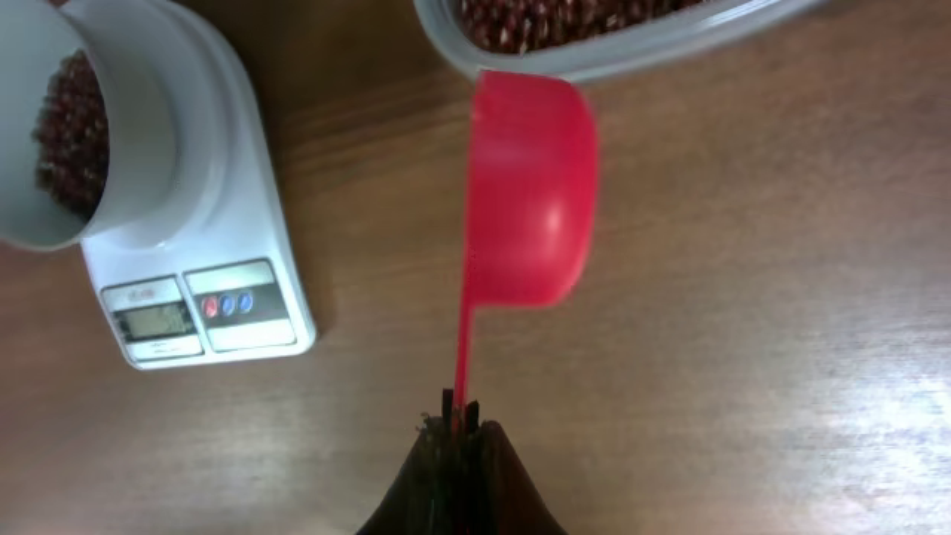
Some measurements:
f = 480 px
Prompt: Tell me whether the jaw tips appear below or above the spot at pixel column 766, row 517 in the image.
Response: Above.

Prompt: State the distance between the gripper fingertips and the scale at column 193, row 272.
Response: 26.6 cm.

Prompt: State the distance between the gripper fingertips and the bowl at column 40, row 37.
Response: 31.4 cm.

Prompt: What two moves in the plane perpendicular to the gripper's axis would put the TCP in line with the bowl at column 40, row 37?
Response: Left: 22.6 cm / up: 7.6 cm.

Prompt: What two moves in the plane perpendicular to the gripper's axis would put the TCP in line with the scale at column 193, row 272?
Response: Left: 17.2 cm / down: 5.5 cm.

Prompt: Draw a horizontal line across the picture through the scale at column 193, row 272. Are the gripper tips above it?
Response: No.

